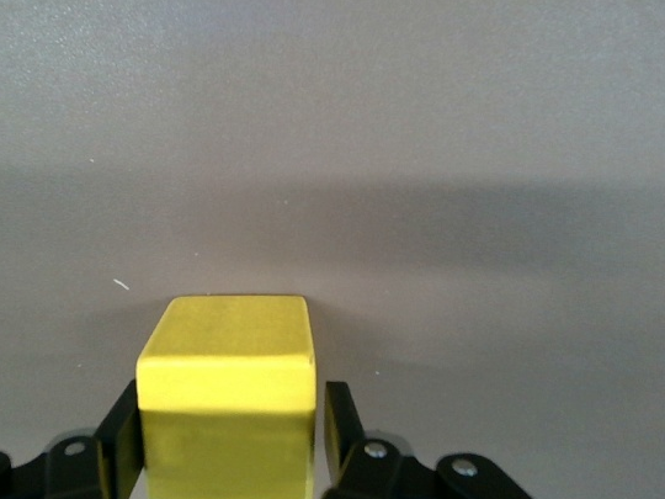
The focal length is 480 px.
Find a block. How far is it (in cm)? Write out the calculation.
Location: (228, 367)
Endpoints: (138, 401), (315, 401)
Apparent size = 315 - 138 = 177 px
Actual size: about 4.9 cm
Depth = focal length * actual size / apparent size = 480 * 4.9 / 177 = 13.3 cm
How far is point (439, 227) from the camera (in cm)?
16.9
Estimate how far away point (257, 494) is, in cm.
13.8
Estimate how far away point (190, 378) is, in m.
0.13
